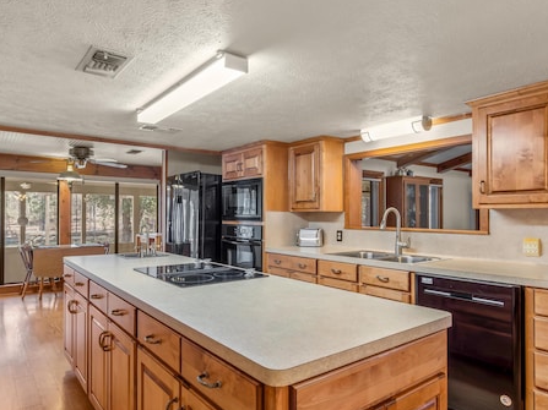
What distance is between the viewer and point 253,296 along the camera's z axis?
1.66 meters

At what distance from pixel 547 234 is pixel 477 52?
1509mm

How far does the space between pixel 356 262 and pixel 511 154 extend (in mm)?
1291

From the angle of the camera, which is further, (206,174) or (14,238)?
(14,238)

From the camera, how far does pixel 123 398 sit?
173cm

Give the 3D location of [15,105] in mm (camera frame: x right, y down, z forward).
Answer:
(-1910, -733, 2674)

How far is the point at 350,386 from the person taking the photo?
3.61ft

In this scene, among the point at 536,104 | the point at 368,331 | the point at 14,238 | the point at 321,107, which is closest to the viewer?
the point at 368,331

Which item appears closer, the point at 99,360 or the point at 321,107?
the point at 99,360

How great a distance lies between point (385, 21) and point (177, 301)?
1.43 meters

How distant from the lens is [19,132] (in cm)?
346

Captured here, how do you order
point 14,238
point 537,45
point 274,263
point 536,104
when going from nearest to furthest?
point 537,45 < point 536,104 < point 274,263 < point 14,238

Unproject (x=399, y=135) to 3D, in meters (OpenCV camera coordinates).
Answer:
(1.06, -0.60, 3.39)

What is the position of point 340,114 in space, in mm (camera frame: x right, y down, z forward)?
(520, -727, 3134)

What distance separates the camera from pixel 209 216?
4.59 m

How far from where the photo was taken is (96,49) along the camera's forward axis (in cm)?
179

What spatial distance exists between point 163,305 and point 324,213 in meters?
3.04

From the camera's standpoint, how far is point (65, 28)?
1571mm

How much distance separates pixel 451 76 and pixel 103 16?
1877 mm

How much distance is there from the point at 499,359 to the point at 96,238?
6.89 m

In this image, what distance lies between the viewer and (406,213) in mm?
3680

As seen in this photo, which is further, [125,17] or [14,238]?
[14,238]

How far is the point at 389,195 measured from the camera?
3.87 m
